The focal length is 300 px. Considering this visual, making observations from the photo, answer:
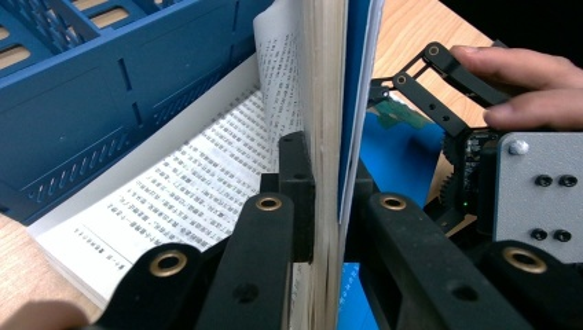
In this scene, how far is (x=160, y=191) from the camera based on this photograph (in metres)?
0.20

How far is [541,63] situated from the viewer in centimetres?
16.3

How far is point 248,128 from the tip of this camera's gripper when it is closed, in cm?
14.1

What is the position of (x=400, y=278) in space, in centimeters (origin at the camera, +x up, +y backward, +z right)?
(-2.3, -6.1, 2.2)

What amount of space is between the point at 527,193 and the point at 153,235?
0.666 ft

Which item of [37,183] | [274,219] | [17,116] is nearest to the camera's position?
[274,219]

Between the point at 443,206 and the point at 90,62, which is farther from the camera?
the point at 443,206

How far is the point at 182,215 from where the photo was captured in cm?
20.2

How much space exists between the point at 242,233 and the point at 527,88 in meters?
0.20

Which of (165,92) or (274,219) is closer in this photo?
(274,219)

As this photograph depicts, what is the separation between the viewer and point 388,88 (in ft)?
0.60

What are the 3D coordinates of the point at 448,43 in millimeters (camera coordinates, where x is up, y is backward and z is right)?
(158, -383, 203)

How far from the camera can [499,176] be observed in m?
0.13

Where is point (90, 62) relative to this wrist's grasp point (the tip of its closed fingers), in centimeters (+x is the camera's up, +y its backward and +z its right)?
(4.2, -2.7, -9.7)

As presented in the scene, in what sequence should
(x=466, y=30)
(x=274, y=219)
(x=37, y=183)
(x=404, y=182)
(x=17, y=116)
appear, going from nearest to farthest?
(x=274, y=219) < (x=17, y=116) < (x=37, y=183) < (x=404, y=182) < (x=466, y=30)

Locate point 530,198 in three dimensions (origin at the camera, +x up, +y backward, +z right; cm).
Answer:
(-1.4, -12.5, 10.0)

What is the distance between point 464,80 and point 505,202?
0.07m

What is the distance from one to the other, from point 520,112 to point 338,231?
135 millimetres

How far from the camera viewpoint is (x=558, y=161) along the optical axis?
11.8cm

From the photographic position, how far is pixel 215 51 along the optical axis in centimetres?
20.6

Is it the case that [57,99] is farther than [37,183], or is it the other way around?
[37,183]

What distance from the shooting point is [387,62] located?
331mm

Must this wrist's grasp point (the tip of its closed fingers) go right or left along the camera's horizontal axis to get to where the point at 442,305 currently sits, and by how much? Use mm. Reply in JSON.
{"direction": "right", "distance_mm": 20}

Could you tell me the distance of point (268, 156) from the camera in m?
0.23

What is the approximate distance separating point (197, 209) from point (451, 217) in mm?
163

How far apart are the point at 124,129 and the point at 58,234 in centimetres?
7.3

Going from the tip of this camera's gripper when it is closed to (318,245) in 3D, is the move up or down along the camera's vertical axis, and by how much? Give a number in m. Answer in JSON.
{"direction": "down", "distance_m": 0.028}
